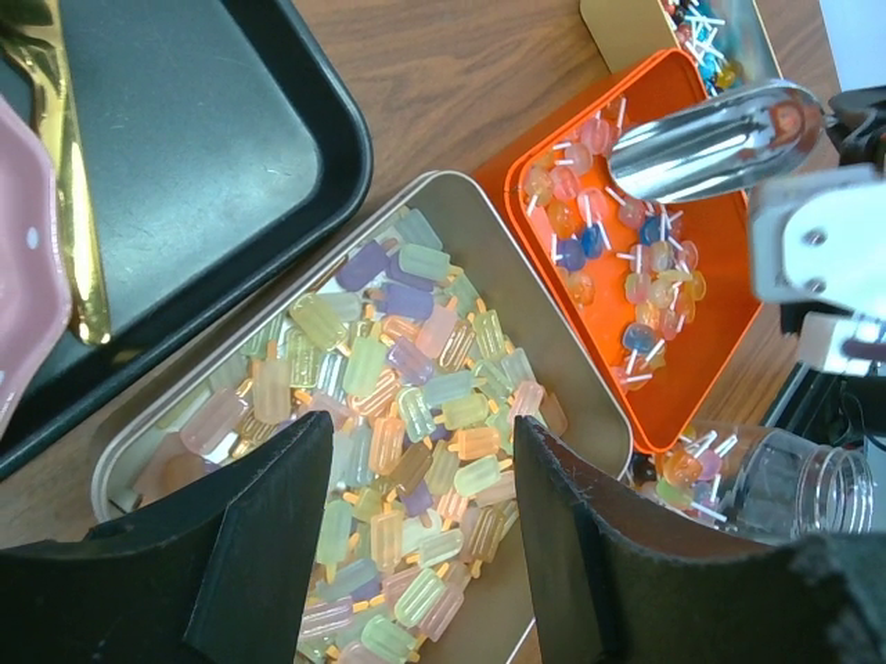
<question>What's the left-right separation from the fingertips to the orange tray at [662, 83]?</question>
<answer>14.5 cm right</answer>
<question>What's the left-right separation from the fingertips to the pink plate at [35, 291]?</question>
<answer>12.9 cm left</answer>
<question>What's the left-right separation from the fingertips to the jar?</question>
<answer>19.0 cm right</answer>
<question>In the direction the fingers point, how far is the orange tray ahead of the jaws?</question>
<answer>About 26.8 cm</answer>
